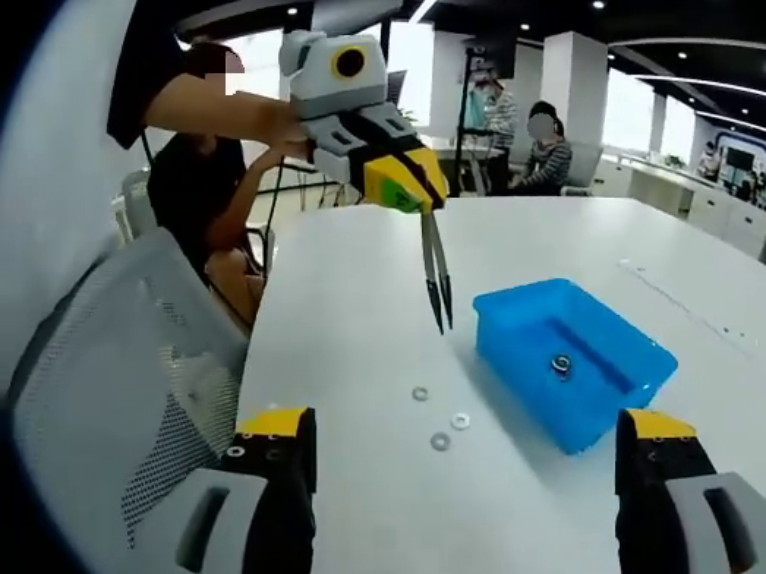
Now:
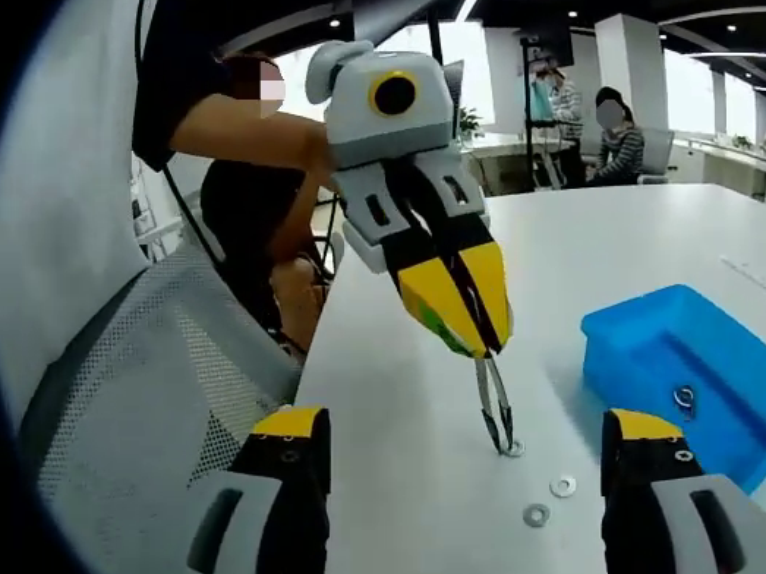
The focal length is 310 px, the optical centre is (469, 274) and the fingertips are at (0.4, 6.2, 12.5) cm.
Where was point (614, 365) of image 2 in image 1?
[502, 337]
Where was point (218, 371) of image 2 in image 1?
[179, 352]
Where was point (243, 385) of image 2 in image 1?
[201, 367]
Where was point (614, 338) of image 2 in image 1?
[503, 317]
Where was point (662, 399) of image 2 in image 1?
[541, 363]
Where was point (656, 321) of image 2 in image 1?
[542, 307]
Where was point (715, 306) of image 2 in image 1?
[591, 296]
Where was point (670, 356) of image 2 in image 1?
[553, 334]
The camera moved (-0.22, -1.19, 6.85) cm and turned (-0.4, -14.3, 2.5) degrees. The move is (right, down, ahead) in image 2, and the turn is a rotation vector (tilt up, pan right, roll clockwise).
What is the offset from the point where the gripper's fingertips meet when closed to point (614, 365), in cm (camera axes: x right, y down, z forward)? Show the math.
Same point in image 1: (502, 337)
Lens distortion: too large to triangulate
Depth by eye ≈ 17.7 cm
Right of the camera ≈ 9.3 cm
Down from the camera ≈ 5.8 cm
Offset = (right, down, depth) - fingertips = (9.3, 5.8, 17.7) - (0.4, 6.2, 12.5) = (8.9, -0.4, 5.2) cm
Between the fingers? no
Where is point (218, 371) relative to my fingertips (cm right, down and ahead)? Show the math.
Same point in image 1: (179, 352)
Lens distortion: too large to triangulate
Depth by eye ≈ 18.6 cm
Right of the camera ≈ -20.8 cm
Down from the camera ≈ 8.1 cm
Offset = (right, down, depth) - fingertips = (-20.8, 8.1, 18.6) - (0.4, 6.2, 12.5) = (-21.2, 1.9, 6.1) cm
Between the fingers? no
